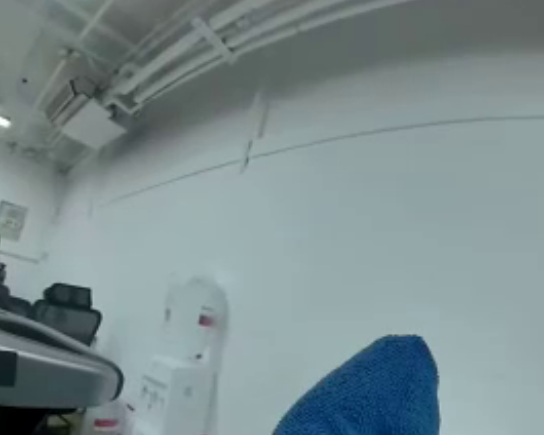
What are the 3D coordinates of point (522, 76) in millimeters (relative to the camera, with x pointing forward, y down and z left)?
(1170, -713, -1093)

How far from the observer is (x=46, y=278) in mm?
4185

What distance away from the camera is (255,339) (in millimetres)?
1459

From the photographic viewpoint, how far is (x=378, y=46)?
5.911 ft

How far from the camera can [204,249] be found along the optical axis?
1.98m

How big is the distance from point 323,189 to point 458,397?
3.666 ft

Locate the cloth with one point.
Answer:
(350, 415)

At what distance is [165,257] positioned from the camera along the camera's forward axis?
2.23m

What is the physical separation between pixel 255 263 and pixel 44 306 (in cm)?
160.7

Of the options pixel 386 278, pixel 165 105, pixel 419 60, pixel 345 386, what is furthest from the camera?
pixel 165 105

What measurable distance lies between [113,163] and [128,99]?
1.15m

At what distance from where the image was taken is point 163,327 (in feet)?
5.09

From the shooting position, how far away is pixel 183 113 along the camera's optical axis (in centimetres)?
297.4

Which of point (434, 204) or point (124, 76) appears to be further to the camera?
point (124, 76)

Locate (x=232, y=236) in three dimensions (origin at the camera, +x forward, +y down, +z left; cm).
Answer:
(185.1, 11.0, 23.0)

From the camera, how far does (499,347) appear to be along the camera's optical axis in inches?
32.02

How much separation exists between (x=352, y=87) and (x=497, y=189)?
103.5cm

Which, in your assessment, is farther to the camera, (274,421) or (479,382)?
(274,421)
